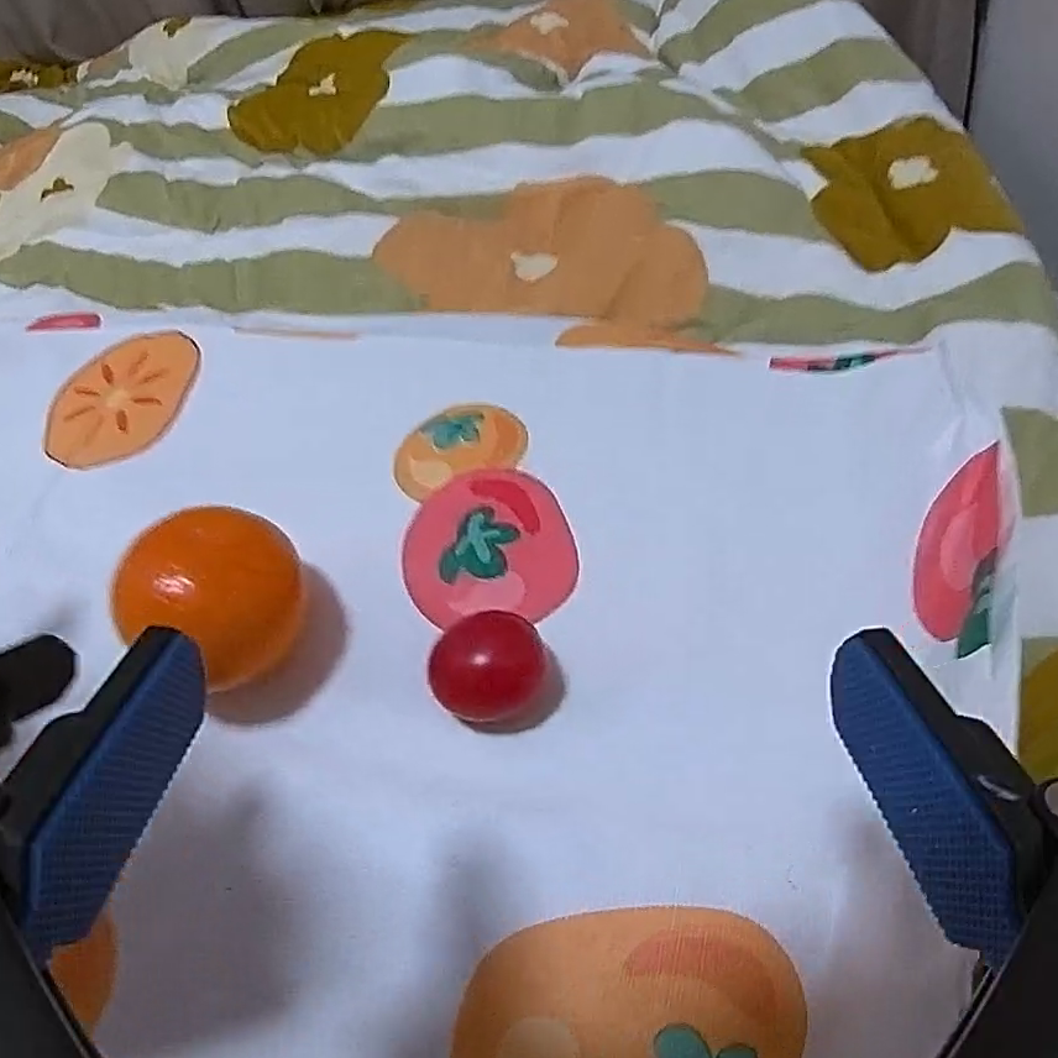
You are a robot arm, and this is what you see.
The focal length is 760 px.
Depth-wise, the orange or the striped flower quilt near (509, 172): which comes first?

the orange

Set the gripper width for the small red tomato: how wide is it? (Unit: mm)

roughly 33 mm

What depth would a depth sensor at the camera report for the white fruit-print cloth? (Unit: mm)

roughly 194 mm

